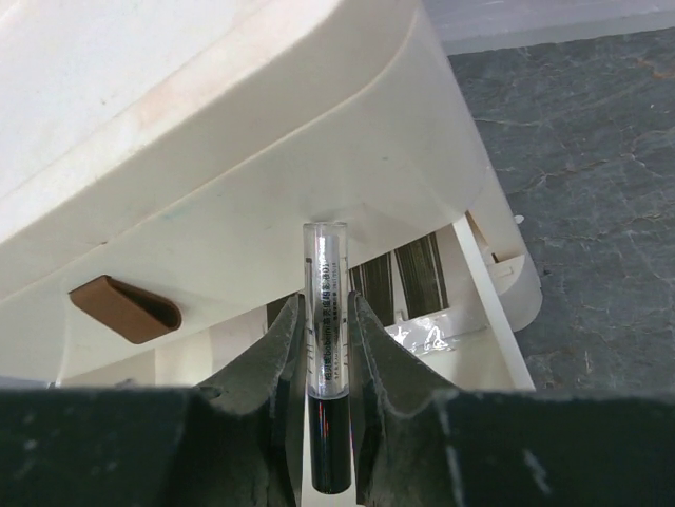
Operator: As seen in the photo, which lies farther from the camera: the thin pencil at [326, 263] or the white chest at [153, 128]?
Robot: the thin pencil
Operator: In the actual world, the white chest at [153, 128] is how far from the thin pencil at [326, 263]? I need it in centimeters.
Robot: approximately 6.2 centimeters
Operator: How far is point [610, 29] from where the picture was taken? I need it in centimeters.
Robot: approximately 33.4 centimeters
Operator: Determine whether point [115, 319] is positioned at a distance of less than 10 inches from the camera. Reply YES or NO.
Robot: YES
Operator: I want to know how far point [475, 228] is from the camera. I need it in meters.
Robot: approximately 0.194 meters
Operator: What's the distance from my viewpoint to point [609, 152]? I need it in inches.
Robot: approximately 11.9 inches
